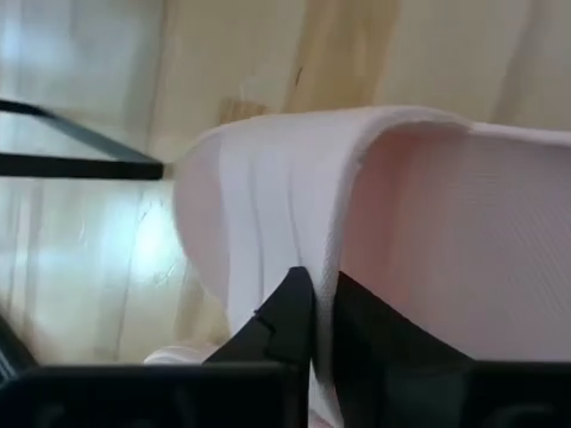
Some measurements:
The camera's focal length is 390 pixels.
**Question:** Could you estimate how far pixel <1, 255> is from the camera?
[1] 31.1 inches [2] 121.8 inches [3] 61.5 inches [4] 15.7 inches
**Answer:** 4

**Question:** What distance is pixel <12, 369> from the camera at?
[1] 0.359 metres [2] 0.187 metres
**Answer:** 1

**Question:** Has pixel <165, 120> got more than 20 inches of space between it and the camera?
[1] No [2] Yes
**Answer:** 1

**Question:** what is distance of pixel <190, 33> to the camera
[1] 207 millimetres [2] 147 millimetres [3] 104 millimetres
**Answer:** 1

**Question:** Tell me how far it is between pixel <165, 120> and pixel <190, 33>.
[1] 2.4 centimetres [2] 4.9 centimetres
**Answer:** 2

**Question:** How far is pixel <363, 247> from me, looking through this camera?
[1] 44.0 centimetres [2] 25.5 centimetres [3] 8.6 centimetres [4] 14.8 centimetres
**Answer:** 4

